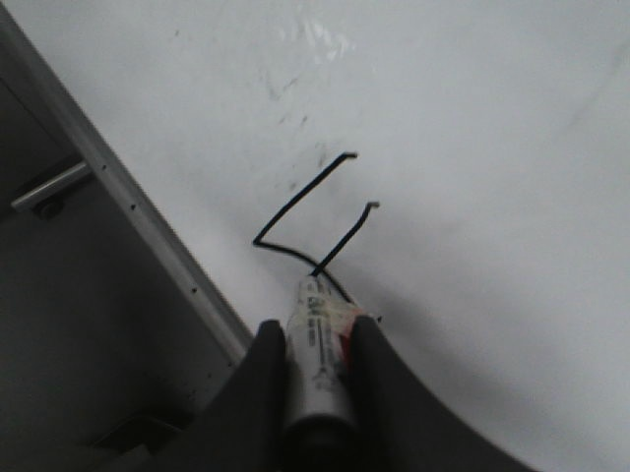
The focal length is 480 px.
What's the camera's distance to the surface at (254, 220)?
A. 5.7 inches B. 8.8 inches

B

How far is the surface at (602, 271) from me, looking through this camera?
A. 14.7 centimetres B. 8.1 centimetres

A

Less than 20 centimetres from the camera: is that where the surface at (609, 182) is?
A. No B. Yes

B

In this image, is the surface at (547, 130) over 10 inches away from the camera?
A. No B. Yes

A

